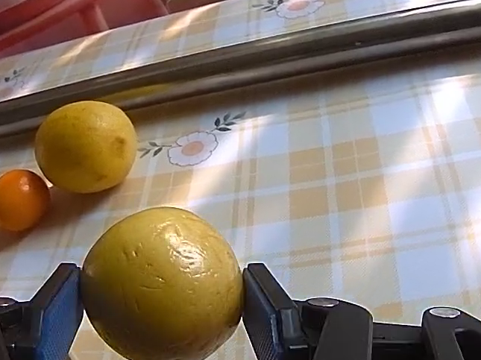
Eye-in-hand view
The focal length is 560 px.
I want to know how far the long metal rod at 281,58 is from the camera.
34.1 cm.
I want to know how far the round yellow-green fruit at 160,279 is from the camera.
11.7 cm.
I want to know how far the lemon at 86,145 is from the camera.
31.2 cm.
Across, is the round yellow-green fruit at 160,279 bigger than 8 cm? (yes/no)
No.
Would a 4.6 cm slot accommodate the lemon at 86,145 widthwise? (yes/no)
No.
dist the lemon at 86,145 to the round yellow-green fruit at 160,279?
20.2 cm.
